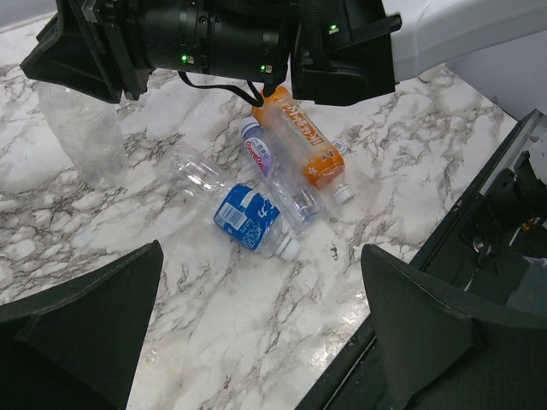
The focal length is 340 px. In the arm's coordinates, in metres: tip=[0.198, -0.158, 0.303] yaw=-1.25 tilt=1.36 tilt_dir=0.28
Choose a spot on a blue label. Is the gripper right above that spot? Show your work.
Blue label: pixel (245, 215)
Where the gripper would land: (225, 335)
Gap right in the image ≈ 0.012 m
Gap up in the image ≈ 0.135 m
Image right, in the arm's axes = (cos(yaw), sin(yaw)) = (cos(-1.25), sin(-1.25)) = (0.315, -0.949)
Image up, in the arm's axes = (-sin(yaw), cos(yaw)) = (0.949, 0.315)
Move = gap right × image right + gap up × image up = 0.012 × (0.315, -0.949) + 0.135 × (0.949, 0.315) = (0.132, 0.031) m
Goal = tip + move = (0.198, -0.158) + (0.132, 0.031) = (0.330, -0.127) m
Distance to move = √(0.132² + 0.031²) = 0.136 m
Lined up (within 0.02 m)? 0.136 ≥ 0.02, so no
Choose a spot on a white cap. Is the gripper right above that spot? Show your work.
White cap: pixel (344, 194)
Where the gripper would land: (225, 335)
Gap right in the image ≈ 0.151 m
Gap up in the image ≈ 0.185 m
Image right, in the arm's axes = (cos(yaw), sin(yaw)) = (cos(-1.25), sin(-1.25)) = (0.315, -0.949)
Image up, in the arm's axes = (-sin(yaw), cos(yaw)) = (0.949, 0.315)
Move = gap right × image right + gap up × image up = 0.151 × (0.315, -0.949) + 0.185 × (0.949, 0.315) = (0.223, -0.085) m
Goal = tip + move = (0.198, -0.158) + (0.223, -0.085) = (0.421, -0.243) m
Distance to move = √(0.223² + (-0.085)²) = 0.239 m
Lined up (within 0.02 m)? 0.239 ≥ 0.02, so no
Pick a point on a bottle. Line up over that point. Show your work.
Bottle: pixel (282, 115)
Where the gripper would land: (225, 335)
Gap right in the image ≈ 0.060 m
Gap up in the image ≈ 0.306 m
Image right, in the arm's axes = (cos(yaw), sin(yaw)) = (cos(-1.25), sin(-1.25)) = (0.315, -0.949)
Image up, in the arm's axes = (-sin(yaw), cos(yaw)) = (0.949, 0.315)
Move = gap right × image right + gap up × image up = 0.060 × (0.315, -0.949) + 0.306 × (0.949, 0.315) = (0.309, 0.039) m
Goal = tip + move = (0.198, -0.158) + (0.309, 0.039) = (0.507, -0.119) m
Distance to move = √(0.309² + 0.039²) = 0.311 m
Lined up to begin with (within 0.02 m)? 0.311 ≥ 0.02, so no
